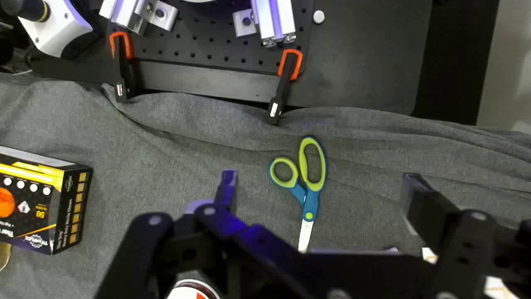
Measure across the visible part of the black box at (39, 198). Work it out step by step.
Actual span ≈ 13.9 cm
Edge pixels: (31, 249), (46, 157)
Span in pixels = √((46 - 31)² + (249 - 157)²) = 93 px
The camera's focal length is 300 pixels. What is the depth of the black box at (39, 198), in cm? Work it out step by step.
Distance from the camera = focal length × actual span / span in pixels = 300 × 13.9 / 93 = 44.8 cm
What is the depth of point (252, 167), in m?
0.468
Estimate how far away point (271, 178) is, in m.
0.464
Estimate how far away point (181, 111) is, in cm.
45.3
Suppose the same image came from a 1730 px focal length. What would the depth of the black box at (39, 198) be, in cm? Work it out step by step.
Distance from the camera = focal length × actual span / span in pixels = 1730 × 13.9 / 93 = 258.6 cm
